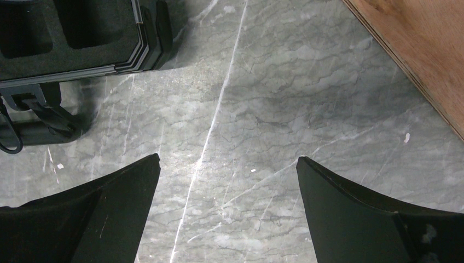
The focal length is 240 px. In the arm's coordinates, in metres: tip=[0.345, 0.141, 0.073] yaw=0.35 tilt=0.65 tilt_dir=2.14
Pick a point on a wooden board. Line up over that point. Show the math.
Wooden board: at (416, 27)
Spot straight below the gripper: (242, 134)
Offset right in the image ≈ 0.122 m
Offset up in the image ≈ 0.083 m
Image right, in the arm's axes = (cos(yaw), sin(yaw)) = (cos(0.35), sin(0.35)) = (0.939, 0.343)
Image up, in the arm's axes = (-sin(yaw), cos(yaw)) = (-0.343, 0.939)
Move = offset right * image right + offset up * image up = 0.122 * (0.939, 0.343) + 0.083 * (-0.343, 0.939) = (0.086, 0.120) m
Target = tip + move = (0.345, 0.141) + (0.086, 0.120) = (0.431, 0.261) m
Length of the move = sqrt(0.086^2 + 0.120^2) = 0.148 m
Lined up before moving (within 0.02 m)? 0.148 >= 0.02, so no
